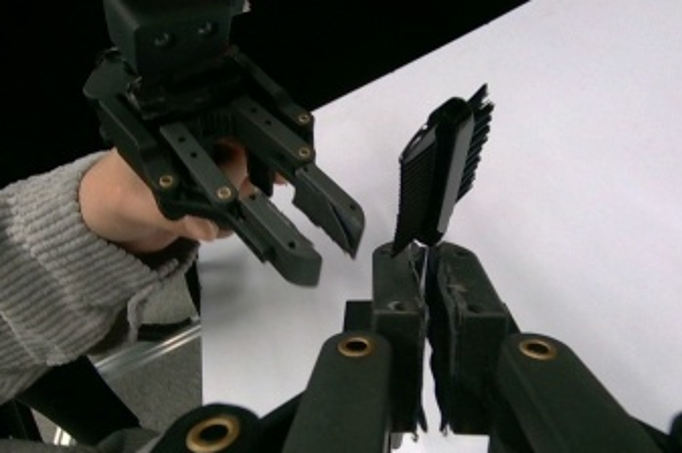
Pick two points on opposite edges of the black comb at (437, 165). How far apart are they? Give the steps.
True span ≈ 3.1 cm
Opposite edges: (411, 240), (460, 99)
Span in the image = √((460 - 411)² + (240 - 99)²) = 149 px
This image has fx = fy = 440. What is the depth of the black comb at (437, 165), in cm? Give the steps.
Distance from the camera = focal length · true span / span in the image = 440 · 3.1 / 149 = 9.2 cm
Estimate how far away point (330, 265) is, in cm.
32.3
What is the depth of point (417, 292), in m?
0.083
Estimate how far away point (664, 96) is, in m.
0.315
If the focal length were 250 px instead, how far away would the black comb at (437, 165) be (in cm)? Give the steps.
Distance from the camera = focal length · true span / span in the image = 250 · 3.1 / 149 = 5.2 cm
